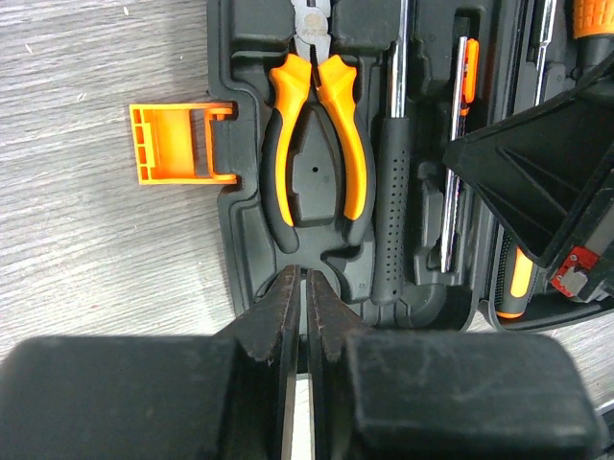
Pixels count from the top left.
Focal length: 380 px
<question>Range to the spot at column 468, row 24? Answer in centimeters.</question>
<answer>18.9</answer>
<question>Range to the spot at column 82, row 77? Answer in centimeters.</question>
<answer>16.4</answer>
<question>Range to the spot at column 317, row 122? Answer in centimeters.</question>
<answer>18.0</answer>
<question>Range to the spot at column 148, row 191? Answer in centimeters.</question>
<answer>18.5</answer>
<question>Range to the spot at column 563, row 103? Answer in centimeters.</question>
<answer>12.6</answer>
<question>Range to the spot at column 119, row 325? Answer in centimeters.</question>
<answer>19.9</answer>
